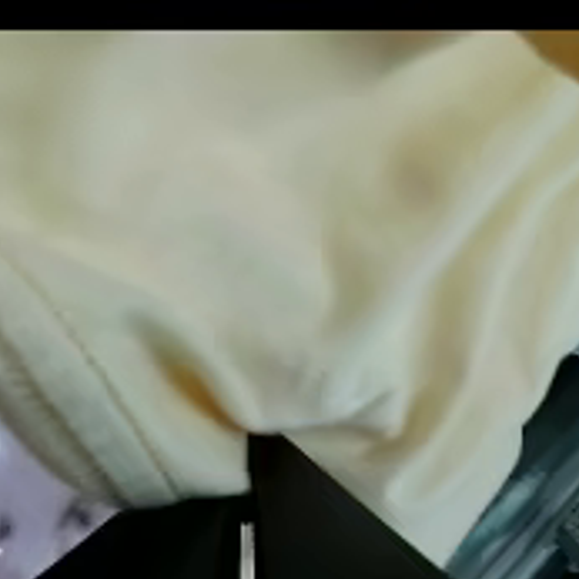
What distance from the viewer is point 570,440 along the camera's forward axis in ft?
1.651

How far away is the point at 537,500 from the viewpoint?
1.674 feet

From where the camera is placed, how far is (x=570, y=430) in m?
0.494

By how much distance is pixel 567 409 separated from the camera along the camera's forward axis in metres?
0.481

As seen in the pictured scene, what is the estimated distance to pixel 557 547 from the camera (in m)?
0.544
